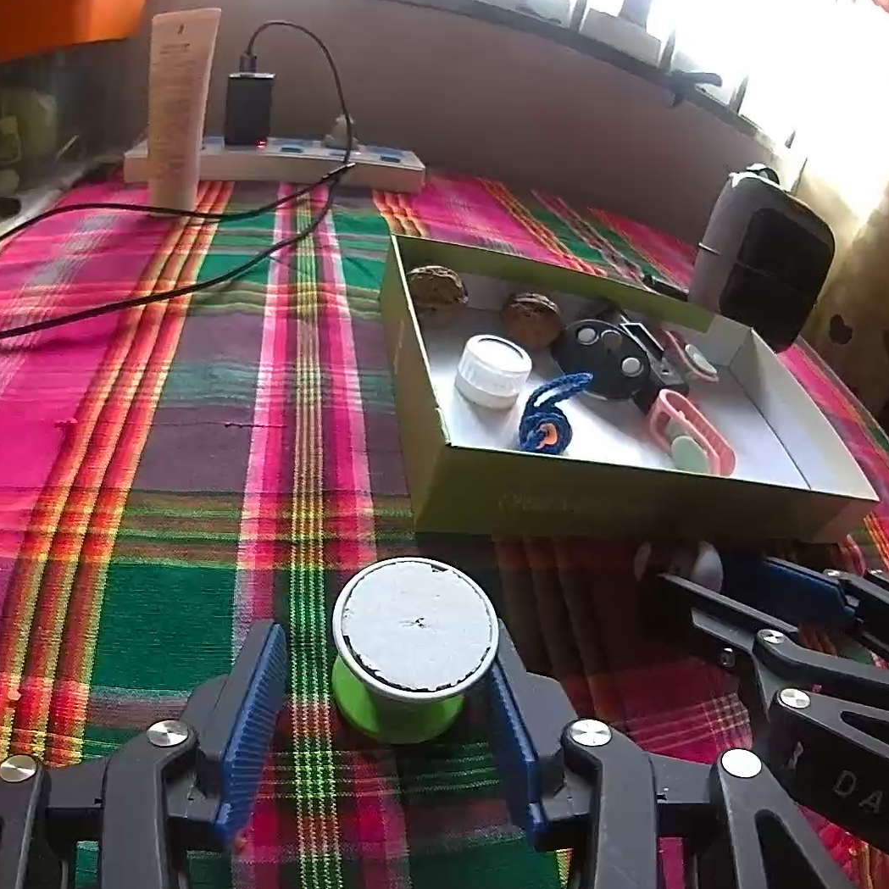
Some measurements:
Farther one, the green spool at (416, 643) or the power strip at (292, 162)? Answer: power strip
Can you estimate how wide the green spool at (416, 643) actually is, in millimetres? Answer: 32
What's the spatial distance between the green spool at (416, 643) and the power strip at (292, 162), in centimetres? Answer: 40.0
